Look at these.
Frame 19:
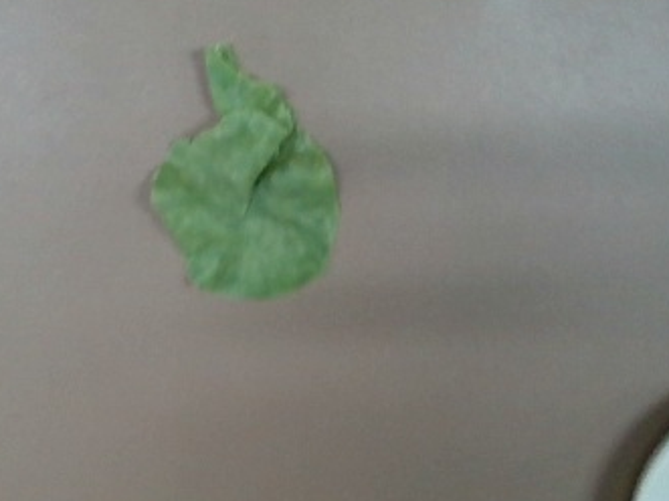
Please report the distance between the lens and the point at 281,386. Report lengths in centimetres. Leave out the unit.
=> 48.9
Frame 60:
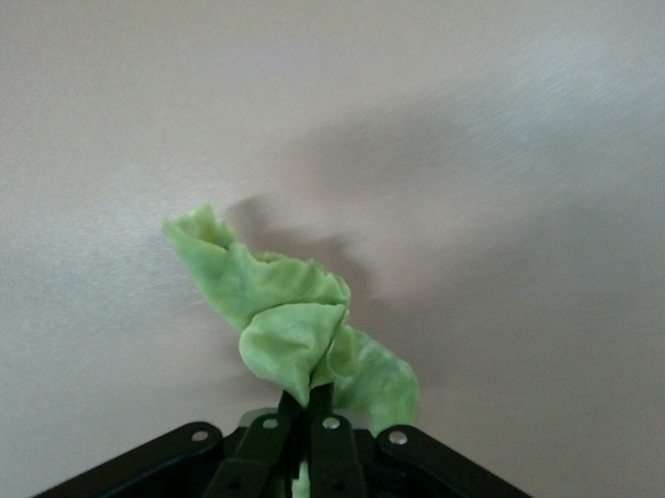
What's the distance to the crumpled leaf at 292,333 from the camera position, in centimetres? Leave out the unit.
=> 13.7
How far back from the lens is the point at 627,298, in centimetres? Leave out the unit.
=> 16.9
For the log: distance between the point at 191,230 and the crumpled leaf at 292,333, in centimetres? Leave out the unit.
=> 5.1
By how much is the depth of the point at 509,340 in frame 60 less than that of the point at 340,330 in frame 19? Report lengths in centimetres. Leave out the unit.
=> 31.9
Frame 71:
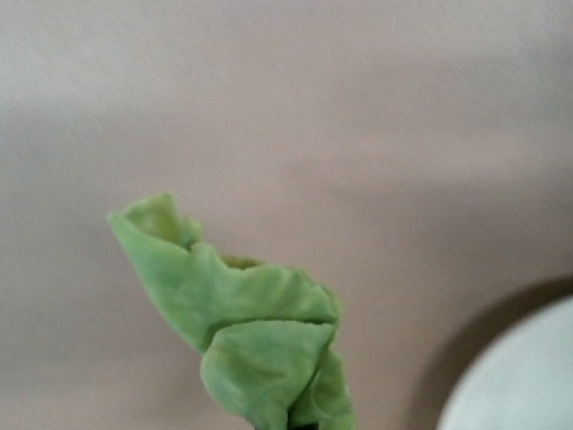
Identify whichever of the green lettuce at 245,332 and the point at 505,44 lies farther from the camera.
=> point at 505,44
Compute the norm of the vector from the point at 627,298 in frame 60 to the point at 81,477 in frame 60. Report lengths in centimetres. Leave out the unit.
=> 20.0
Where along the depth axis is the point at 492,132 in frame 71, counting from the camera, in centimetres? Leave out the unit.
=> 23.5
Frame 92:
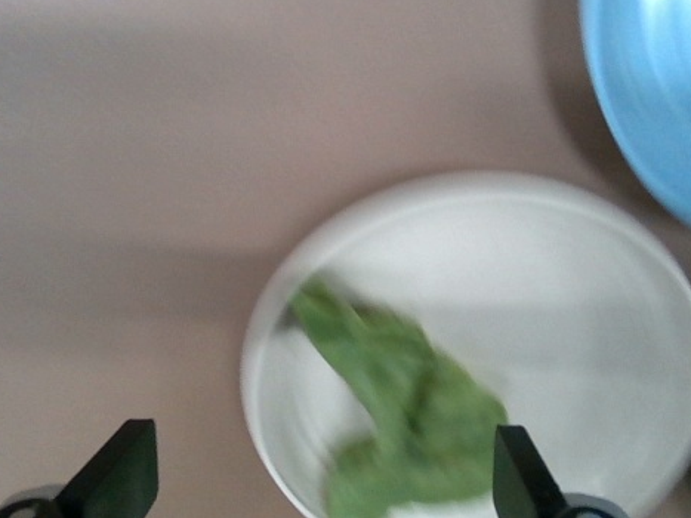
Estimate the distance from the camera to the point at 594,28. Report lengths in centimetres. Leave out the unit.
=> 18.9
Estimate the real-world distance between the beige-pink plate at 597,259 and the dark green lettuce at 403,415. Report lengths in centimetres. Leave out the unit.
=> 10.6
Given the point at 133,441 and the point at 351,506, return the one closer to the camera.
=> point at 133,441
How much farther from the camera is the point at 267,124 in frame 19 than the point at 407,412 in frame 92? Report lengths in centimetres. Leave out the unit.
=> 18.7
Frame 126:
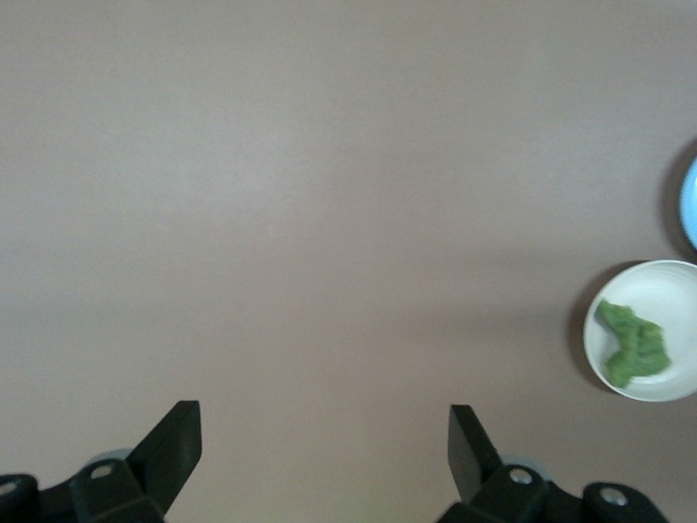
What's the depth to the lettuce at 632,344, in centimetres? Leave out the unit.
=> 56.8
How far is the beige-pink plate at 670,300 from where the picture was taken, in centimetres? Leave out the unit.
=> 57.8
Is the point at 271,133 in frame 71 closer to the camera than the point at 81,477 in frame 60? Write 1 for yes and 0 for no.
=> 0
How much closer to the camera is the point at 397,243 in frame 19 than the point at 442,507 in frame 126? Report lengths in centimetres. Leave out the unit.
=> 15.1
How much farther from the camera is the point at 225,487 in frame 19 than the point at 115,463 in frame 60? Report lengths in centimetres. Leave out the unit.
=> 39.5
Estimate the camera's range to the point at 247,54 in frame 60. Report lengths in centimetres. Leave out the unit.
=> 15.3
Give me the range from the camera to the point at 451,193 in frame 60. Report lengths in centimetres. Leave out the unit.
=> 16.2
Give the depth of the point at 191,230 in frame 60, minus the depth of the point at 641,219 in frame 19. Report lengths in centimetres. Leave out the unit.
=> -37.3
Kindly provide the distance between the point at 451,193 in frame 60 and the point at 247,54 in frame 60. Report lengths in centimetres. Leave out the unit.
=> 9.6
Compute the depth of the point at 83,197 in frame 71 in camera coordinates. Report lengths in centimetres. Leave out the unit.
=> 25.2
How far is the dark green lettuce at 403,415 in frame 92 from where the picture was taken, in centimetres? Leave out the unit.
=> 25.3
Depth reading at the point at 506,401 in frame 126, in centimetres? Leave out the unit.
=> 61.2
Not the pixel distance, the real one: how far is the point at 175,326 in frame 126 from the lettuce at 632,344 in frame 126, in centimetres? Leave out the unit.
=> 63.8
